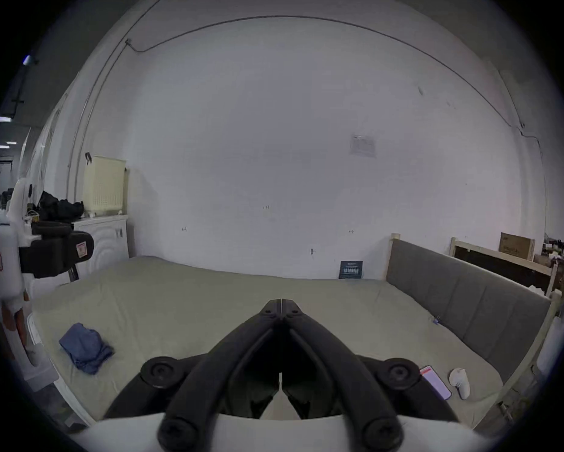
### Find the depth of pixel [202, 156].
roughly 1137 millimeters

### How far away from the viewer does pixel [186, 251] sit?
roughly 1215 millimeters

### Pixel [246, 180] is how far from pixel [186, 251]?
roughly 726 millimeters

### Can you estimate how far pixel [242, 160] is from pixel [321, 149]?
roughly 561 millimeters

